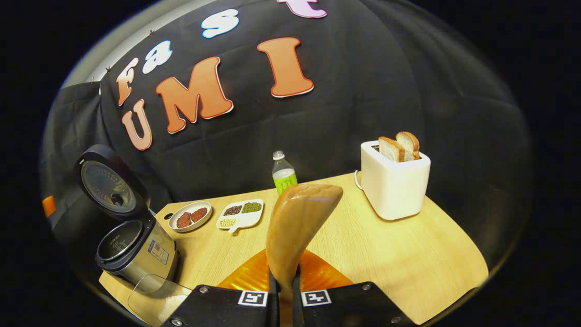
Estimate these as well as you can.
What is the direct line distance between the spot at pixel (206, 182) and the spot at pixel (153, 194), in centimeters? 47.6 cm
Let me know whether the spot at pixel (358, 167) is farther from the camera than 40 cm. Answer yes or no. Yes.
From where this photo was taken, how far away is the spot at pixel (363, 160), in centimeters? 44.6 cm.
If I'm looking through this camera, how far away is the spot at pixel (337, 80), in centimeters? It's roughly 54.3 cm from the lens.
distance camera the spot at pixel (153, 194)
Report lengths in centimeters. That's 76.0 cm.
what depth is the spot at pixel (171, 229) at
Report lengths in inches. Approximately 18.5 in.
